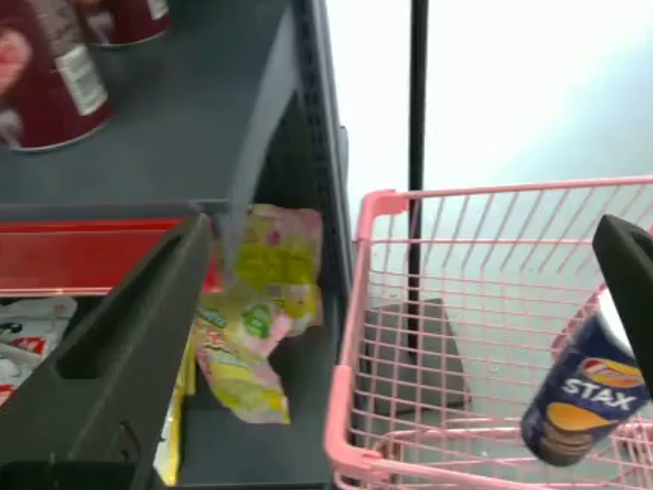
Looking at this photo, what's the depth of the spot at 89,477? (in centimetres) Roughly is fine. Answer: Approximately 6 cm.
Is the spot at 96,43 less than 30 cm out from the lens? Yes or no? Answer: no
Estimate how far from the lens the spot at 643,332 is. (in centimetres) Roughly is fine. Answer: About 10 cm.
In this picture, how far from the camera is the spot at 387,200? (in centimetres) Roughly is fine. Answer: 46 cm from the camera.
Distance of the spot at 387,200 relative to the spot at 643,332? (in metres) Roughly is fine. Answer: My estimate is 0.37 m.
